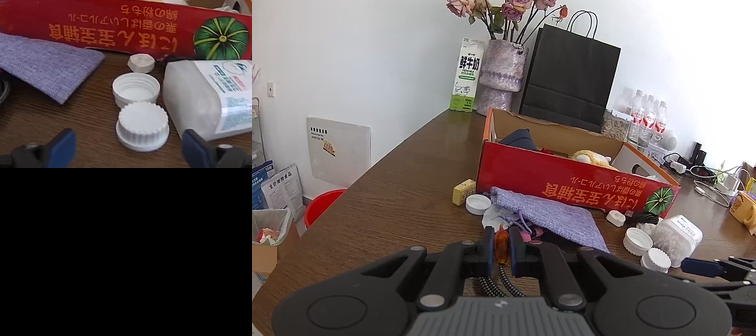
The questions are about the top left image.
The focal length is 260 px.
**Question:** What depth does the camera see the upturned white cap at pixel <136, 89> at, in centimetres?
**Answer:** approx. 21.7 cm

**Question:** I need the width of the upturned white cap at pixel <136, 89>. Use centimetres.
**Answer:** approx. 4.2 cm

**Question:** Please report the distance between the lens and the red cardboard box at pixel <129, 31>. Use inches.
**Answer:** approx. 10.7 in

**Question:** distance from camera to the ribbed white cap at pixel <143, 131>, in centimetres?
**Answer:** approx. 17.7 cm

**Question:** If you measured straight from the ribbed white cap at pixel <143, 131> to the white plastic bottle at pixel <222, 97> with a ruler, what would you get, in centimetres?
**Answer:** approx. 6.0 cm

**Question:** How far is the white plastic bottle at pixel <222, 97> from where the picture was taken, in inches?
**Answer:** approx. 6.5 in

